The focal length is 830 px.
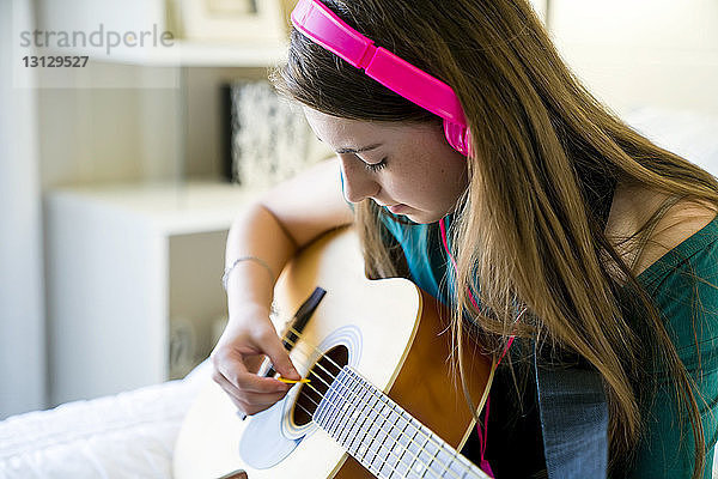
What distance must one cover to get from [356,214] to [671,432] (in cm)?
48

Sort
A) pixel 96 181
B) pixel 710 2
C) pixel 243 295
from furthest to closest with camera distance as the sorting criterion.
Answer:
pixel 96 181
pixel 710 2
pixel 243 295

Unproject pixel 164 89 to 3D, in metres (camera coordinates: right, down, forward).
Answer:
(-0.39, -0.30, 1.66)

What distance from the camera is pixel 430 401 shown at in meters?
0.81

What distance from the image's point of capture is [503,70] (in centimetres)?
75

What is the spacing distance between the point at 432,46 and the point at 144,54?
3.38 feet

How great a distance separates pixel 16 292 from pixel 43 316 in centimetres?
9

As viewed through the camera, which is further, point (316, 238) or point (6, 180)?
point (6, 180)

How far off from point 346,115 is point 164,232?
0.92 m

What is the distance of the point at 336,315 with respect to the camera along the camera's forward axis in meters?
1.02

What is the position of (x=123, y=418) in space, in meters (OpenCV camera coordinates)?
(-0.33, 0.25, 1.19)

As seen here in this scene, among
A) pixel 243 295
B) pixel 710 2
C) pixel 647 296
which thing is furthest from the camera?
pixel 710 2

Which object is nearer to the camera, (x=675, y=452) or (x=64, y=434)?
(x=675, y=452)

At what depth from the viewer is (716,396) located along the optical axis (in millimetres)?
819

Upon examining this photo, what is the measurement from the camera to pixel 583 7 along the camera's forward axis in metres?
1.81

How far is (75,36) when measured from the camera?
5.53 ft

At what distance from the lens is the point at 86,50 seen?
1703 mm

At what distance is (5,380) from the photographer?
1809mm

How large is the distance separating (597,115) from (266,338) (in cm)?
46

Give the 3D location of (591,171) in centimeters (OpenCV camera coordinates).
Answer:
(23, -7, 83)

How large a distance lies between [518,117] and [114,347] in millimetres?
1252

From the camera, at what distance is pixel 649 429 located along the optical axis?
2.65 ft
